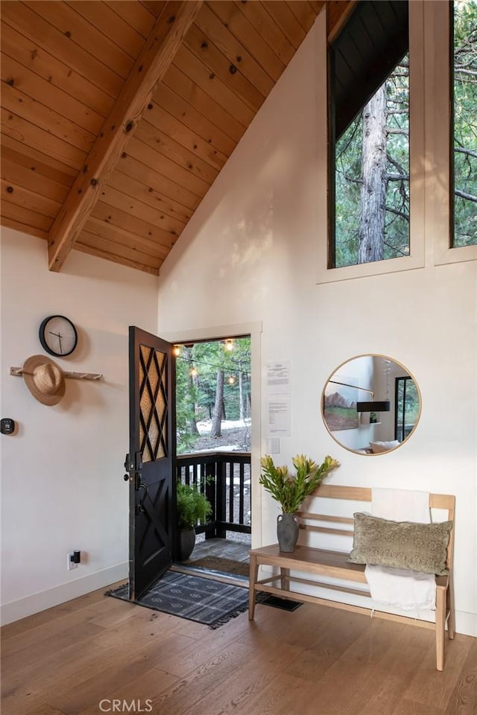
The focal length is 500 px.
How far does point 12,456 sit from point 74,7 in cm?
282

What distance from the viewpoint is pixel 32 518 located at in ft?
11.8

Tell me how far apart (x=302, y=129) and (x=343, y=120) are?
1.10 ft

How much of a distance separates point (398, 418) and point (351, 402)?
362 millimetres

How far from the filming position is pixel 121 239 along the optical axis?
14.3ft

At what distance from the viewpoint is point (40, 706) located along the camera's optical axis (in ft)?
7.99

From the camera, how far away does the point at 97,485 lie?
4145 millimetres

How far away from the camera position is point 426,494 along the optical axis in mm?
3316

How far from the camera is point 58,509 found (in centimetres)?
380

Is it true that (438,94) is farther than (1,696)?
Yes

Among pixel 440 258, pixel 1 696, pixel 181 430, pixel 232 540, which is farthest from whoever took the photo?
pixel 181 430

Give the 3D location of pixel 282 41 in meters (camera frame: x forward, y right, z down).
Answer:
(3.95, 0.35, -2.48)

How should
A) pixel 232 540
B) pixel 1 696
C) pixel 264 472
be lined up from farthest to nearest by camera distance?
pixel 232 540
pixel 264 472
pixel 1 696

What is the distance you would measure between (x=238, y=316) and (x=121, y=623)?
2473mm

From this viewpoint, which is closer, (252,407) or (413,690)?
(413,690)

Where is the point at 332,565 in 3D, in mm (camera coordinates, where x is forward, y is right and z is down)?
(3234, 605, 1336)

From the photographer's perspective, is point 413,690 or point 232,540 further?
point 232,540

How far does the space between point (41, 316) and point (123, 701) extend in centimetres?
257

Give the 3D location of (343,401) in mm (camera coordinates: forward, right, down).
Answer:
(3734, 781, 323)

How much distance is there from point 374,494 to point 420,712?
135 cm

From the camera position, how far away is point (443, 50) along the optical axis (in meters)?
3.43

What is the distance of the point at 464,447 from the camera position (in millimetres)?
3236

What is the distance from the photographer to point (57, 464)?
3818 millimetres
